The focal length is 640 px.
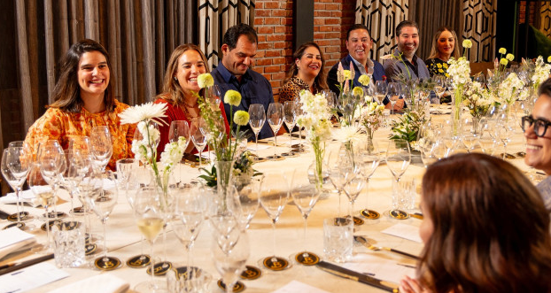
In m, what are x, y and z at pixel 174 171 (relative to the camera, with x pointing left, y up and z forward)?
(0.45, -0.11, 2.85)

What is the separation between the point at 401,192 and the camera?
2372 mm

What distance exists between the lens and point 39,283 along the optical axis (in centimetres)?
169

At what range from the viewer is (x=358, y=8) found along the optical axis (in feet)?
22.4

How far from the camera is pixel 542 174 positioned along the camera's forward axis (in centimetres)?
283

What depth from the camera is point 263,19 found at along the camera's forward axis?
5.98m

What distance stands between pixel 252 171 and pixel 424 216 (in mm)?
1142

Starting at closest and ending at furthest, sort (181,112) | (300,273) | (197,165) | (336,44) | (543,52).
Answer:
(300,273) < (197,165) < (181,112) < (336,44) < (543,52)

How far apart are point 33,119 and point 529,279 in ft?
12.2

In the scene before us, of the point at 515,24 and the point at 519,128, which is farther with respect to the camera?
the point at 515,24

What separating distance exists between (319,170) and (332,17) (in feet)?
15.5

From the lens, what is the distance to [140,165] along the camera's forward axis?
2550 millimetres

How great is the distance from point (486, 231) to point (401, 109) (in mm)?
3452

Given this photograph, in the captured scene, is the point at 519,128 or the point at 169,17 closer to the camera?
the point at 519,128

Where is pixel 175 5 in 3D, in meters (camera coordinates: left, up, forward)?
(0.78, 1.10, 5.03)

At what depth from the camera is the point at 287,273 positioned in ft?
5.76

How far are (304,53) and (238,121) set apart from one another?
8.91ft

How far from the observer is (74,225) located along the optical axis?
1911 millimetres

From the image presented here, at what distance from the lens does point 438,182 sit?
118 cm

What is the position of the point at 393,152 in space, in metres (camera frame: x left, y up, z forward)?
(-0.50, -0.03, 2.68)

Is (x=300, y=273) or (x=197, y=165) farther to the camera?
(x=197, y=165)

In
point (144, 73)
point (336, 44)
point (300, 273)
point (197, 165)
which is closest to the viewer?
point (300, 273)

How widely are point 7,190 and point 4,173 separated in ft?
6.81
